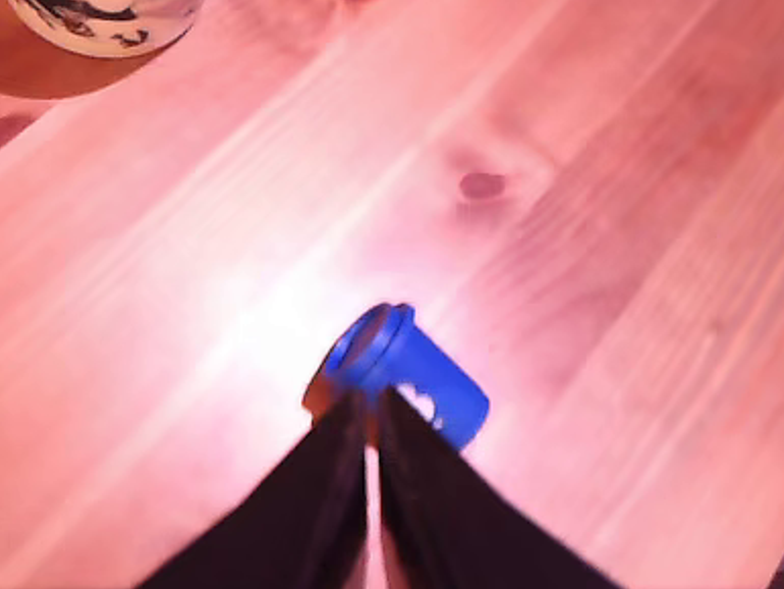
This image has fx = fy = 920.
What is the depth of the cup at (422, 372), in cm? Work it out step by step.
True size ~ 4.7 cm
Opposite edges: (333, 346), (481, 390)
Apparent size = sqrt((481 - 333)**2 + (390 - 346)**2) = 154 px
Distance from the camera = focal length * true size / apparent size = 920 * 4.7 / 154 = 28.1 cm
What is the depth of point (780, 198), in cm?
34.8
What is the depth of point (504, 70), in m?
0.344
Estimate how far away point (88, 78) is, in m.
0.307
